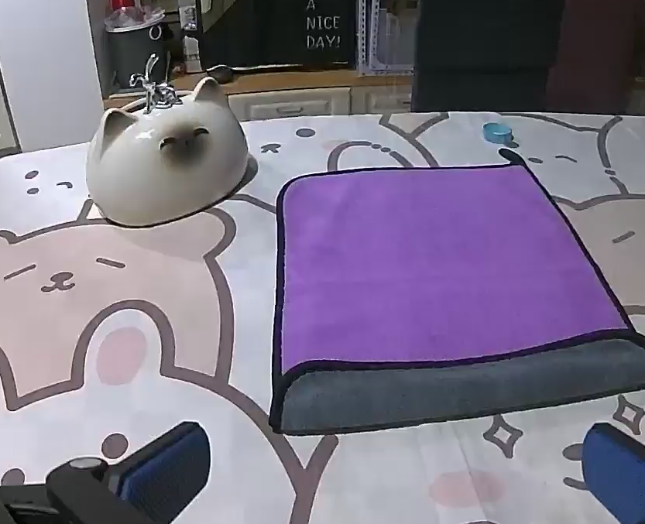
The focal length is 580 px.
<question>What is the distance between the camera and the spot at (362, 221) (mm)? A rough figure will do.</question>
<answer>Roughly 564 millimeters</answer>
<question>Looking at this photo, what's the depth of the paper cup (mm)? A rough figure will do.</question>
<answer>No paper cup visible</answer>
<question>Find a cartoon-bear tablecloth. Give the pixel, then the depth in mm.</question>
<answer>(34, 318), 478 millimeters</answer>
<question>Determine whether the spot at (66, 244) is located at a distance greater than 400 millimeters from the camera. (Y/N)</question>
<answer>Y</answer>
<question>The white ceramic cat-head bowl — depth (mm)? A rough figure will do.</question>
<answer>Roughly 553 millimeters</answer>
